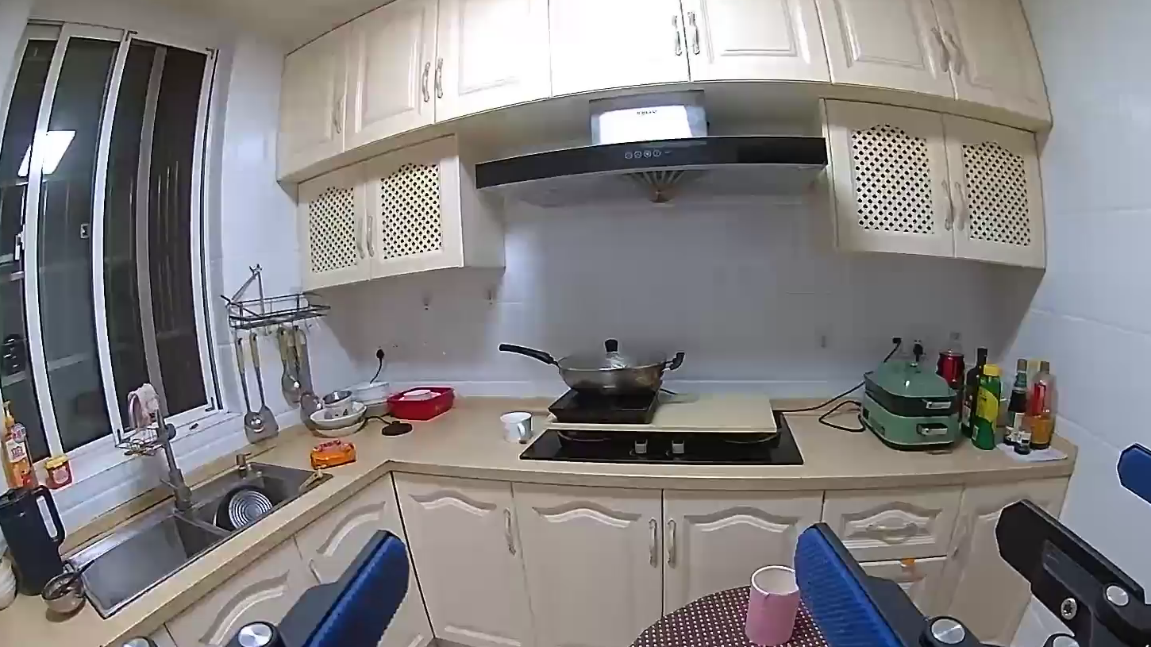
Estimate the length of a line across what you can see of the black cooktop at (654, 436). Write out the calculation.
Real span ≈ 74.9 cm
Edges: (539, 435), (794, 438)
Span in the image = sqrt((794 - 539)^2 + (438 - 435)^2) = 255 px
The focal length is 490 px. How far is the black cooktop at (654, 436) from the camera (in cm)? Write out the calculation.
Depth = focal length * real span / span in the image = 490 * 74.9 / 255 = 143.9 cm
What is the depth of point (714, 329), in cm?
161.4
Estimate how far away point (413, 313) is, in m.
1.855
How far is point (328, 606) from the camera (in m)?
0.086
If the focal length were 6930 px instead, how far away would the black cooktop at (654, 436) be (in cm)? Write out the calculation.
Depth = focal length * real span / span in the image = 6930 * 74.9 / 255 = 2035.5 cm
